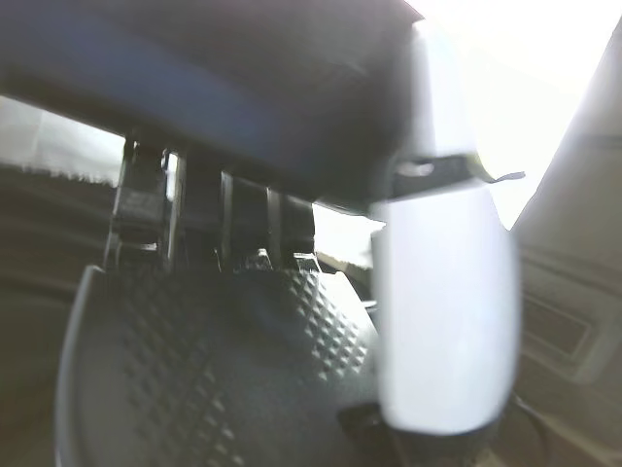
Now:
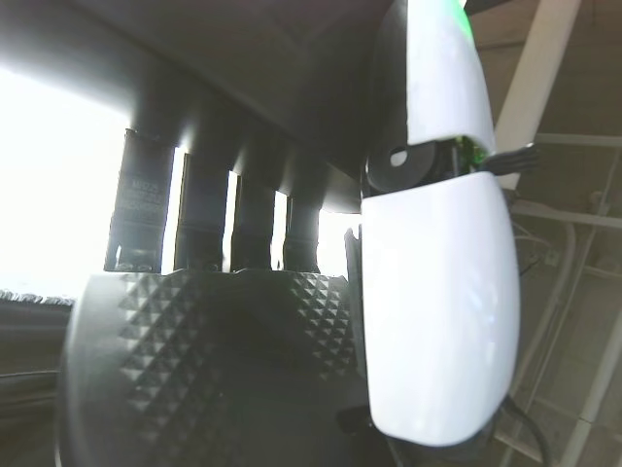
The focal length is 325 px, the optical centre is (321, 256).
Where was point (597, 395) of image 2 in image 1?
out of view
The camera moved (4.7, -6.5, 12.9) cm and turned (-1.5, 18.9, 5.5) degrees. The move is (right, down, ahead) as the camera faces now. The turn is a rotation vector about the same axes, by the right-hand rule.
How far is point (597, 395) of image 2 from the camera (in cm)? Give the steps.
Match in image 1: out of view, so can't triangulate
Estimated depth ≈ 156.1 cm
